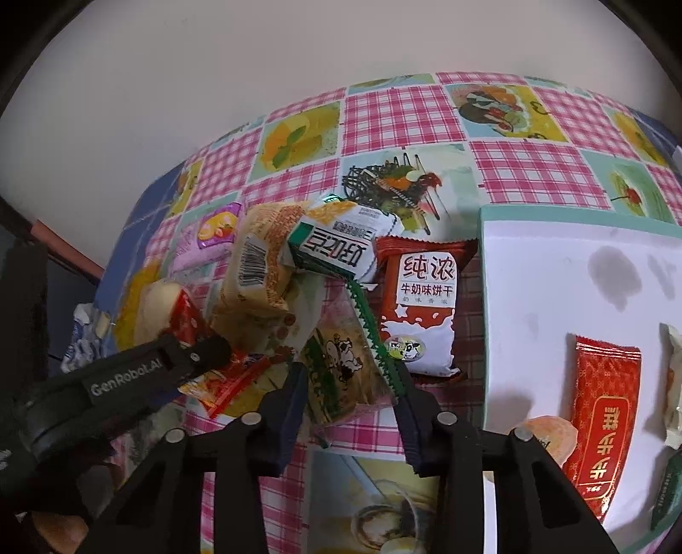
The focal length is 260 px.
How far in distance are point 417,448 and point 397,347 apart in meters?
0.061

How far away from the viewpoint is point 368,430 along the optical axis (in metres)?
0.138

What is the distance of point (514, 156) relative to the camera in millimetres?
169

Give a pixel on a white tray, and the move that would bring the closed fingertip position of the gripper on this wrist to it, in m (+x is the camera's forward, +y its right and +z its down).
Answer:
(554,273), offset (-0.002, 0.132, -0.053)

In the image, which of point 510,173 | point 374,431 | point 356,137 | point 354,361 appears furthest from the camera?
point 356,137

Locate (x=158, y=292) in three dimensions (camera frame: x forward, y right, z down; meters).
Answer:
(0.195, -0.170, -0.007)

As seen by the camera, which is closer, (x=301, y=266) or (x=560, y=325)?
(x=560, y=325)

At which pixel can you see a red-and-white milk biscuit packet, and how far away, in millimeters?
(422,303), 130 millimeters

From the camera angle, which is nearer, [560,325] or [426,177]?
[560,325]

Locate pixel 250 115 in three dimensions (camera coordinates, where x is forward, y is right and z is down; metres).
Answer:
(0.336, -0.157, -0.307)

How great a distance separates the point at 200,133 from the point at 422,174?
1.420 ft

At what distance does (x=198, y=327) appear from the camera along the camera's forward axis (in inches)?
6.09

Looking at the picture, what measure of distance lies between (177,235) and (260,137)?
17.6 centimetres

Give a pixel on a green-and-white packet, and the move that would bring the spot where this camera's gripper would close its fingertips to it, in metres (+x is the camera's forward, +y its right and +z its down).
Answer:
[337, 247], offset (0.031, -0.006, -0.069)

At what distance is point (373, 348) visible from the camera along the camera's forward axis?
110 mm

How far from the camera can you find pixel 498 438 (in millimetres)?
68

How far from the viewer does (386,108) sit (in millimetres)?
237

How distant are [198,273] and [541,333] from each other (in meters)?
0.297

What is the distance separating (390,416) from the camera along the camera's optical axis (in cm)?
13.7

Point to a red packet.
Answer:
[605,418]

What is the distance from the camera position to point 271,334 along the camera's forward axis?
184mm
